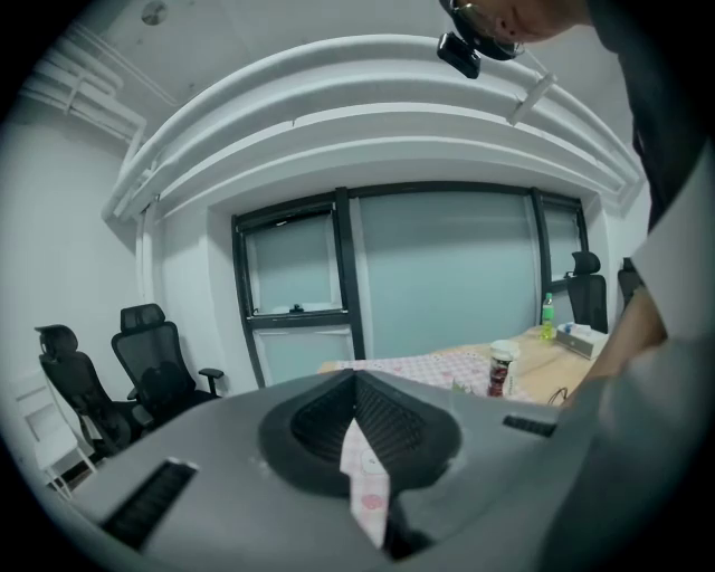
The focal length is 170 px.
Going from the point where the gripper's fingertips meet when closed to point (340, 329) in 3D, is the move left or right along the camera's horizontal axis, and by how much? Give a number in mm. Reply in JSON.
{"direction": "left", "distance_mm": 134}

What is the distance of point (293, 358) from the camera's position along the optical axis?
1.25m

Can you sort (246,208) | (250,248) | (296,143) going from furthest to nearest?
(250,248) > (246,208) > (296,143)

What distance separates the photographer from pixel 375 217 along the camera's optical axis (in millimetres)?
1150

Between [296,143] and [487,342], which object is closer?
[296,143]

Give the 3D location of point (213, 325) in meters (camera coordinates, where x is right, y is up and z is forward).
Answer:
(-0.968, -0.267, 0.918)

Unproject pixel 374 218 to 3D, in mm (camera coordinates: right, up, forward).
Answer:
(121, 484, 1151)

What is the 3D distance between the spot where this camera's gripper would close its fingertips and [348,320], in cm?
104.7

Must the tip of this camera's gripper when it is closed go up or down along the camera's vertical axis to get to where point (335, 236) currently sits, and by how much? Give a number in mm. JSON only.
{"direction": "up", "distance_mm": 393}

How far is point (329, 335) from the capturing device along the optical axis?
120.3cm

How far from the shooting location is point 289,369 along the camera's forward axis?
1261 mm

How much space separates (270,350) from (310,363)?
352 millimetres

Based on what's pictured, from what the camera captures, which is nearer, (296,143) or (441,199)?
(296,143)

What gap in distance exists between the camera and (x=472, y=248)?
1119 millimetres

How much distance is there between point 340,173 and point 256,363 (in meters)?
1.56

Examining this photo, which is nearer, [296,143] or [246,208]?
[296,143]

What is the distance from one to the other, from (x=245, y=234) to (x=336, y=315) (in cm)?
97.2

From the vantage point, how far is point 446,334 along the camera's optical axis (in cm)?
118.1

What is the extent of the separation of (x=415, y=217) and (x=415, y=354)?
1028mm

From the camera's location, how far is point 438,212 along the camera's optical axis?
3.664ft

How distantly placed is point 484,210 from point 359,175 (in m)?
1.01

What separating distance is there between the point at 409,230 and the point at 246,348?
1553 mm

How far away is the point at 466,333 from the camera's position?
1170mm

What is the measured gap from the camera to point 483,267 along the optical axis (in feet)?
3.68

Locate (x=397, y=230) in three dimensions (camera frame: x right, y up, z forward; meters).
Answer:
(0.279, 0.394, 1.148)

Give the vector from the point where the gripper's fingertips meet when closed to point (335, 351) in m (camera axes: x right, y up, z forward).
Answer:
(-0.173, -0.438, 1.102)

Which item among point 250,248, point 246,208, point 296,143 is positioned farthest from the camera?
point 250,248
